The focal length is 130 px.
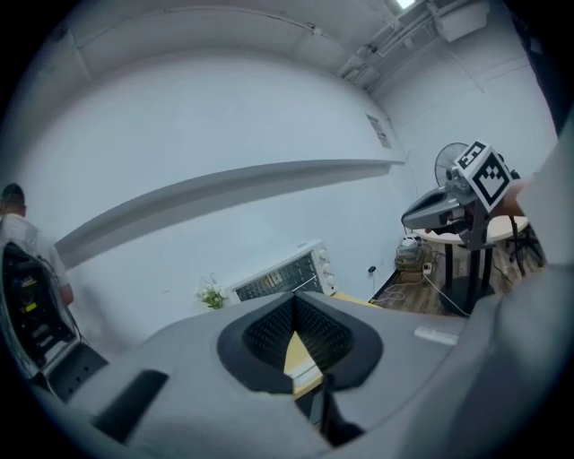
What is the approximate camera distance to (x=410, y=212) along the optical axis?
0.601 ft

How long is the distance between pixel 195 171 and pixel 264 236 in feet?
1.75

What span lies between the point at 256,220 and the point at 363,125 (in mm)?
1717

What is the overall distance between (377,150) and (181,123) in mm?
1879

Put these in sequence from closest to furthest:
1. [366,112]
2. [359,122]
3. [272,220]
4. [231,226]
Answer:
[231,226] < [272,220] < [359,122] < [366,112]

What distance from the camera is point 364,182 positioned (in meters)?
1.37

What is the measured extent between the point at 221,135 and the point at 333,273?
3.035ft

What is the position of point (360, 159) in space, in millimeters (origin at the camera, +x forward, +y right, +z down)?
(1140, 679, -662)

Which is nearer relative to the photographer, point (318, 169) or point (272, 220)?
point (272, 220)

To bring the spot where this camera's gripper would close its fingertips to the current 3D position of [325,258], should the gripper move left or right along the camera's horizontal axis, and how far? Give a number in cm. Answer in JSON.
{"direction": "right", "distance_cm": 13.5}

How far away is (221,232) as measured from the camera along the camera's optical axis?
73.7 centimetres

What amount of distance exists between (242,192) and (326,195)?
0.68 metres

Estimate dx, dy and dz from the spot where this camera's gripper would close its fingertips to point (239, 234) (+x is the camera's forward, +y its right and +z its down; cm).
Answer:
(67.0, -31.6, -1.2)

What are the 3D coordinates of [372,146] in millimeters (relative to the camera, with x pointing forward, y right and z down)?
(1301, 959, -950)

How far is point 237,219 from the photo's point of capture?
2.572 ft

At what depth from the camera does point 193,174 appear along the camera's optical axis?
55.8cm

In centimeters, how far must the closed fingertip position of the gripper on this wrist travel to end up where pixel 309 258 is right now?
45.6

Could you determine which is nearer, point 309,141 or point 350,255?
point 309,141

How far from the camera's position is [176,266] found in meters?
0.61

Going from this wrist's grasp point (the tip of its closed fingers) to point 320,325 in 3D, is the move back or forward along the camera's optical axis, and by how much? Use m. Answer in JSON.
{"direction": "back", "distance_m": 0.034}

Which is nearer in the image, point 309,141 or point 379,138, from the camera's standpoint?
point 309,141

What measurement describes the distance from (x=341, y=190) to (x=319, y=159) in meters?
0.41

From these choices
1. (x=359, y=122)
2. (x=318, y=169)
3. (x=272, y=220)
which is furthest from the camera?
(x=359, y=122)

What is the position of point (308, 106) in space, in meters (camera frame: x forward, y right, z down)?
(0.940, 0.152, -1.060)

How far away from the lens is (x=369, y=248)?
128.2 centimetres

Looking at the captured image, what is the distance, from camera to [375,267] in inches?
49.75

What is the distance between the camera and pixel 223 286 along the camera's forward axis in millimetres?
386
